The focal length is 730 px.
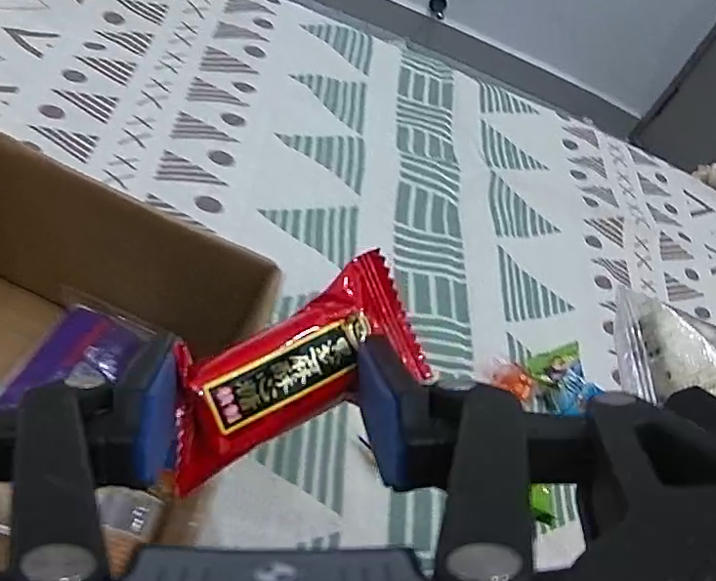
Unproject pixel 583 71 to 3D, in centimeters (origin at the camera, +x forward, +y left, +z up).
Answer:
(173.1, -58.6, 53.6)

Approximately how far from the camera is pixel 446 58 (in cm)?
166.9

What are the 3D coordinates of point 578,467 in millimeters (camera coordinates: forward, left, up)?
(100, -32, -26)

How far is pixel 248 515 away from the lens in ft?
1.127

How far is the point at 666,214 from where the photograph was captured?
0.701 m

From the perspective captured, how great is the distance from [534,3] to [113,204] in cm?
154.4

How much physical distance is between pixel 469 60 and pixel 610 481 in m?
1.707

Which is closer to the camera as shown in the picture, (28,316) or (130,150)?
(28,316)

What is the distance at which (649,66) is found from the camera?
67.09 inches

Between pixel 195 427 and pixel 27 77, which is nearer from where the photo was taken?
pixel 195 427

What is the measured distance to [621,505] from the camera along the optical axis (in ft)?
0.252

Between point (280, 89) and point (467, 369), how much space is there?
270 millimetres

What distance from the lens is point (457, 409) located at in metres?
0.108

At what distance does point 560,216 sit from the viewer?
620mm

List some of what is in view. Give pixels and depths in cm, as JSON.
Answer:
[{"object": "purple packet", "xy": [87, 341], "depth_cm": 31.1}, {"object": "red snack packet", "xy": [297, 371], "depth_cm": 14.3}]

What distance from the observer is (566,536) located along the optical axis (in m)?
0.416

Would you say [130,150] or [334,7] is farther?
[334,7]

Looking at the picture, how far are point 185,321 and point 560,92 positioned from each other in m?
1.603
